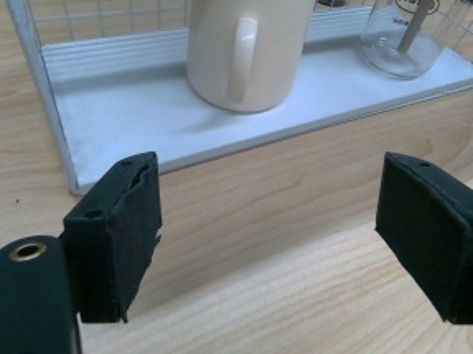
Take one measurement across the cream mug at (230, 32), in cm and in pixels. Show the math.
Actual span ≈ 7.5 cm
Edges: (190, 30), (304, 37)
Apparent span = √((304 − 190)² + (37 − 30)²) = 114 px
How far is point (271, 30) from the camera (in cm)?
21.4
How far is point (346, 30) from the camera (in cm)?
37.8
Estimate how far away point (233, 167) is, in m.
0.253
